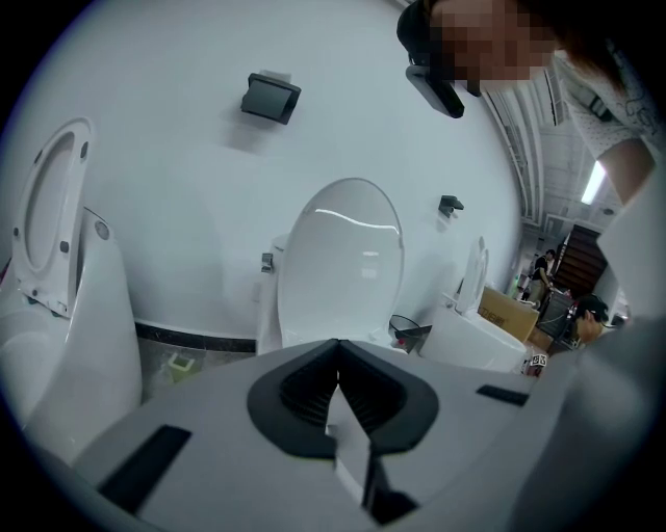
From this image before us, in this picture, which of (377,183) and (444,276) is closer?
(377,183)

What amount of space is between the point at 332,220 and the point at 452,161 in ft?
3.74

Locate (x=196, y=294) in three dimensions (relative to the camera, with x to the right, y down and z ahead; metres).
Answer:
(-0.565, 0.124, 0.512)

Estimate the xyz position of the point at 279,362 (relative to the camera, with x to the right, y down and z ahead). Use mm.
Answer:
(-30, 53, 74)

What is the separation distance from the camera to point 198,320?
540mm

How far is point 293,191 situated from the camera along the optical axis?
21.63 inches

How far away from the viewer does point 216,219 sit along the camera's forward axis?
1.552ft

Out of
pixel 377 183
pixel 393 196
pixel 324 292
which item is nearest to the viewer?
pixel 324 292

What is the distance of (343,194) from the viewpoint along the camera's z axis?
358 mm

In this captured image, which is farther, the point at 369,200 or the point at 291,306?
the point at 369,200

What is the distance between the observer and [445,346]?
892 millimetres

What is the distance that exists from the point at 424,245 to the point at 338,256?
2.709 ft

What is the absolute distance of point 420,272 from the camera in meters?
1.03

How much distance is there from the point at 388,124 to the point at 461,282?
1.63m

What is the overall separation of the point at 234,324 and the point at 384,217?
0.74m

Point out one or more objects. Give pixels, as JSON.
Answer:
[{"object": "white wall", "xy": [157, 188]}]

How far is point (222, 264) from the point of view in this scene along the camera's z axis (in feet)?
1.73

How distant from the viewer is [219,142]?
0.39 m
